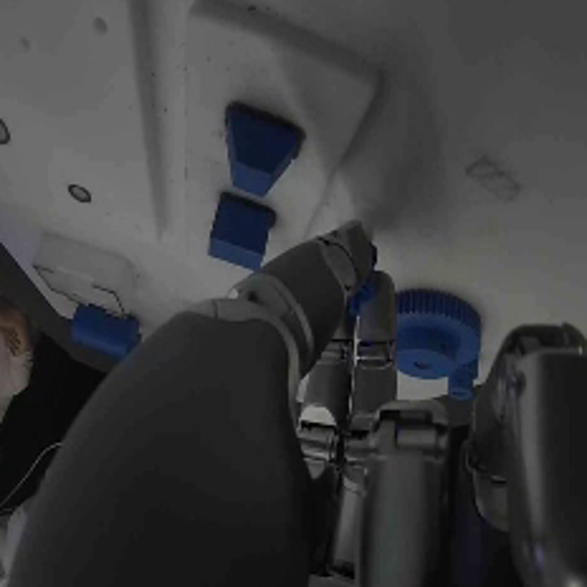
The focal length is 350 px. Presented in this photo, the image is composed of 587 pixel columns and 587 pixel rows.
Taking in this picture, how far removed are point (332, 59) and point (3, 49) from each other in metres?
0.11

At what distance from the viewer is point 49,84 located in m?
0.10

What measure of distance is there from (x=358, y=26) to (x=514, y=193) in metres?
0.07

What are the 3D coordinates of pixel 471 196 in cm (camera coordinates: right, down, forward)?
(6.4, -3.0, 11.6)

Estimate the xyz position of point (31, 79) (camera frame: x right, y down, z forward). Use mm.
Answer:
(-91, -67, 96)

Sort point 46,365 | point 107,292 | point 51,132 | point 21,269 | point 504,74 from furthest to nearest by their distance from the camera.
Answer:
point 46,365, point 21,269, point 107,292, point 51,132, point 504,74

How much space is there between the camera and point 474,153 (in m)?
0.10

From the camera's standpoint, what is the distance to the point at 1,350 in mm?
1101

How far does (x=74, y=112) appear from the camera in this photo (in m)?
0.11

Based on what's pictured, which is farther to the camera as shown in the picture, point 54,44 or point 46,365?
point 46,365

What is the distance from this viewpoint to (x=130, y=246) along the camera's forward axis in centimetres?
20.0

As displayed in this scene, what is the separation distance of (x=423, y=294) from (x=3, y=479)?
1.75 meters

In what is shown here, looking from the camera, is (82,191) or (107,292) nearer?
(82,191)

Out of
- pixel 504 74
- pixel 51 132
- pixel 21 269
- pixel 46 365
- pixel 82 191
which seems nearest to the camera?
pixel 504 74

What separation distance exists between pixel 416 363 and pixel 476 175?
0.10 metres

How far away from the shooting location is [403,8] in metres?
0.08

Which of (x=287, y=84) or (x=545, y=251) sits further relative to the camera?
(x=545, y=251)

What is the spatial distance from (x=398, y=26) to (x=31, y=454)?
1.70 meters

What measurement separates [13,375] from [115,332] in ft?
4.39

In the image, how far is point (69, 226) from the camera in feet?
0.62

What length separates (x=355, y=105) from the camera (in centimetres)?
9.3

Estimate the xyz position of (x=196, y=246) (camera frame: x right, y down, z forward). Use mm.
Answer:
(-48, -20, 168)

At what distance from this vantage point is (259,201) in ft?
0.44
